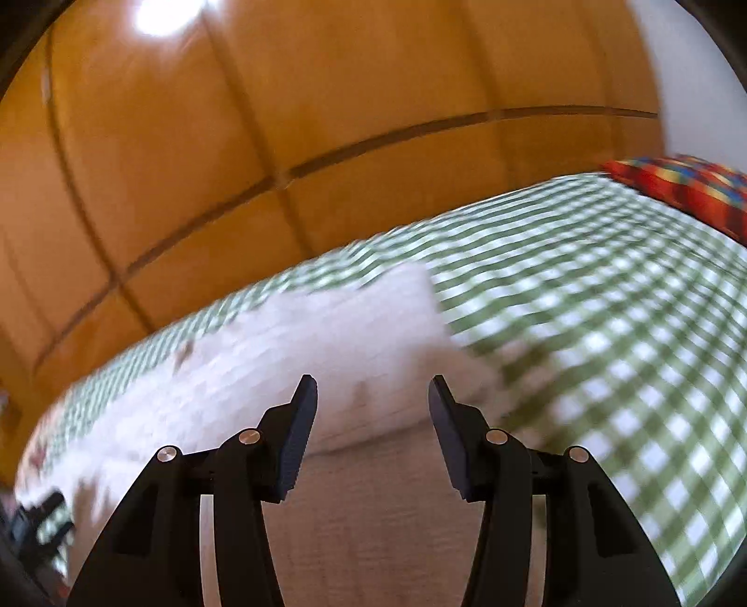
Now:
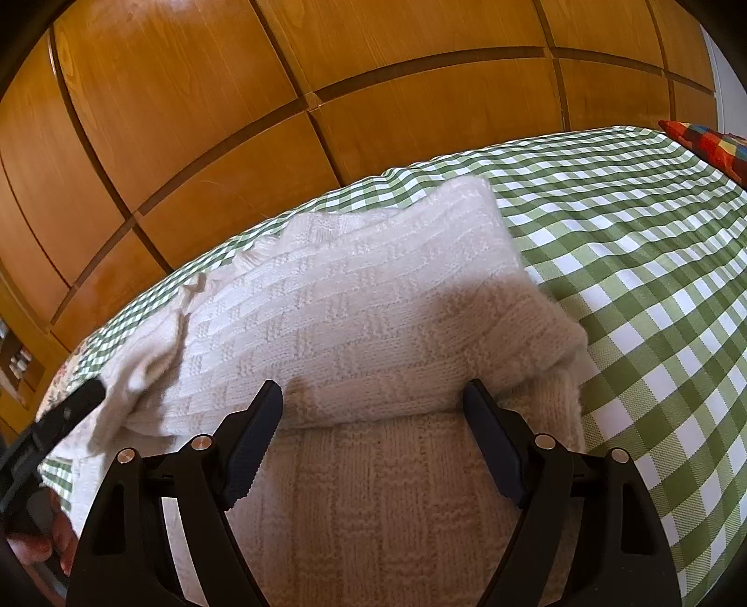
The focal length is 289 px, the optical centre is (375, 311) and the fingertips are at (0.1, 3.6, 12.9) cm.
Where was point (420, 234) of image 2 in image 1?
[372, 312]
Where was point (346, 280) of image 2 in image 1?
[316, 352]
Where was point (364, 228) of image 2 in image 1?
[329, 307]
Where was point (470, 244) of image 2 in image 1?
[405, 322]
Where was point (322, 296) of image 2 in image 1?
[298, 365]
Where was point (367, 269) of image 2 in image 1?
[331, 342]
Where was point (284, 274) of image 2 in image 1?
[267, 346]
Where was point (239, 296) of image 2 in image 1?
[230, 364]
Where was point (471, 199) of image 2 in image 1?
[411, 282]
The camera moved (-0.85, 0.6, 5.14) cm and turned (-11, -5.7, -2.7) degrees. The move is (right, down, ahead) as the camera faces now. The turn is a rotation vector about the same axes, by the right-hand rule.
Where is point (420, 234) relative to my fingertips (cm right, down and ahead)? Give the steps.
Match in image 1: (372, 312)
Lens distortion: too large to triangulate
Depth by eye ≈ 17.0 cm
Right of the camera ≈ 2.7 cm
Down from the camera ≈ -4.7 cm
Offset = (right, down, depth) - fingertips = (2.7, -4.7, 17.0) - (0.1, 3.6, 12.9) = (2.6, -8.3, 4.1) cm
If I closed now, would that point be between the fingertips? no
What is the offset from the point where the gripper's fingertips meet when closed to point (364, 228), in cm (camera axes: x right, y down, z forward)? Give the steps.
Match in image 1: (329, 307)
Lens distortion: too large to triangulate
Depth by eye ≈ 20.1 cm
Right of the camera ≈ -0.8 cm
Down from the camera ≈ -6.0 cm
Offset = (right, down, depth) - fingertips = (-0.8, -6.0, 20.1) - (0.1, 3.6, 12.9) = (-0.9, -9.6, 7.2) cm
If I closed now, would that point be between the fingertips? no
